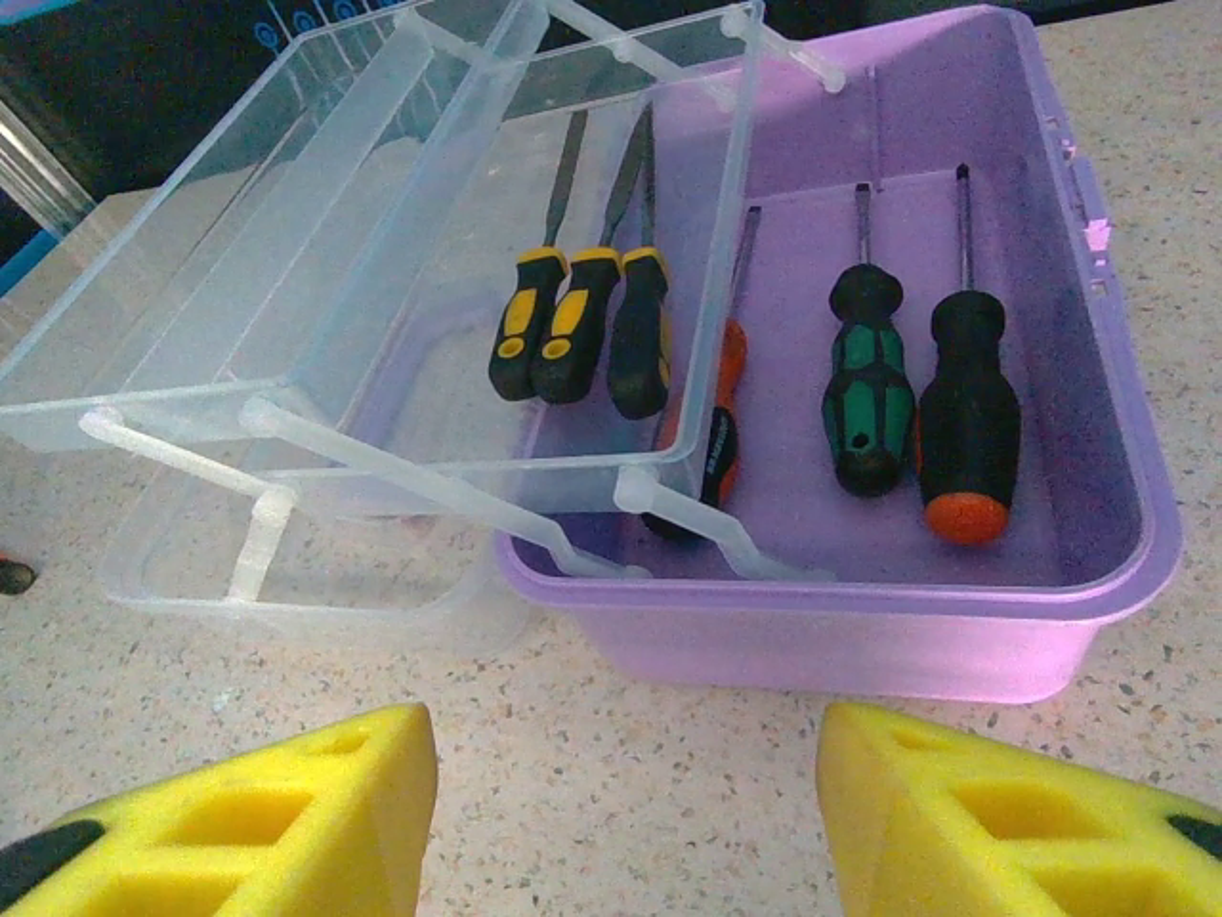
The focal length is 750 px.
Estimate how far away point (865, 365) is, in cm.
25.1
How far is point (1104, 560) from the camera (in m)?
0.17
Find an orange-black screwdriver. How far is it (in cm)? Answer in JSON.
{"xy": [969, 421], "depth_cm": 22.5}
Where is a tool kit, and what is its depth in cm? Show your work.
Location: (516, 333)
Endpoints: (30, 337), (1133, 355)
Span in pixels = √((1133 − 30)² + (355 − 337)²) = 1103 px
True span ≈ 30.7 cm
Depth = focal length × true span / span in pixels = 750 × 30.7 / 1103 = 20.9 cm
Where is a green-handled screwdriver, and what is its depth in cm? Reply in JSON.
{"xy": [867, 400], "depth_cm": 24.2}
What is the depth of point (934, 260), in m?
0.31
